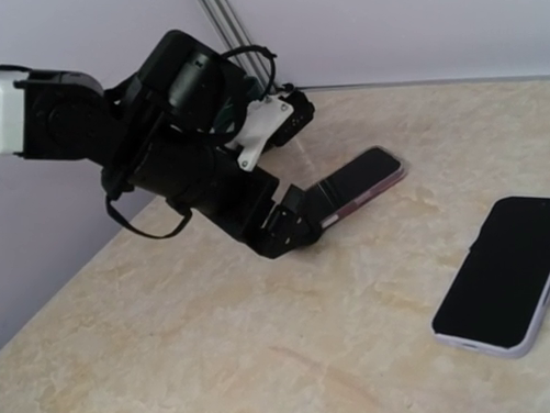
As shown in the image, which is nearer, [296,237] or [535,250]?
[535,250]

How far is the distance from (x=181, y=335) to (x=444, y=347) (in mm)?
265

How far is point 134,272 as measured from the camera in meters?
0.684

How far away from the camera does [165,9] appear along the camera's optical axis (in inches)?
34.16

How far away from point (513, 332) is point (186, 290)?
0.357 m

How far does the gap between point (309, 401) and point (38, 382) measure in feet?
1.172

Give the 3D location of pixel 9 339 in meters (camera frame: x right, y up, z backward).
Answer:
(-0.388, -0.194, -0.760)

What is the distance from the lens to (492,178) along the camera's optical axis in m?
0.497

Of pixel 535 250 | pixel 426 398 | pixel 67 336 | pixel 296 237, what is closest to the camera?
pixel 426 398

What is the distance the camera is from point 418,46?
71.5 centimetres

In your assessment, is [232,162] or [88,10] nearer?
[232,162]

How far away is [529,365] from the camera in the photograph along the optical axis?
1.096 feet

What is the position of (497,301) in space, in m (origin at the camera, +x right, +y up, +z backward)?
(0.156, -0.066, -0.373)

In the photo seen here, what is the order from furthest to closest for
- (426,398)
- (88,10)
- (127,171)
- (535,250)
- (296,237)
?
(88,10)
(296,237)
(127,171)
(535,250)
(426,398)

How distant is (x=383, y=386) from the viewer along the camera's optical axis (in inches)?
14.96

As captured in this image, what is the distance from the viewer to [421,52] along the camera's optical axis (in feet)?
2.361

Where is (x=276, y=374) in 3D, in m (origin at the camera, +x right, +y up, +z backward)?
(0.001, -0.134, -0.439)

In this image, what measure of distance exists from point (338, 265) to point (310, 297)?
0.041 metres

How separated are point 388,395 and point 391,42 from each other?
1.704 ft

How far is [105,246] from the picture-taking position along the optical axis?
2.591ft

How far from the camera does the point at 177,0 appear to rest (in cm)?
88.0

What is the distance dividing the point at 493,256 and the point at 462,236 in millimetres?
52
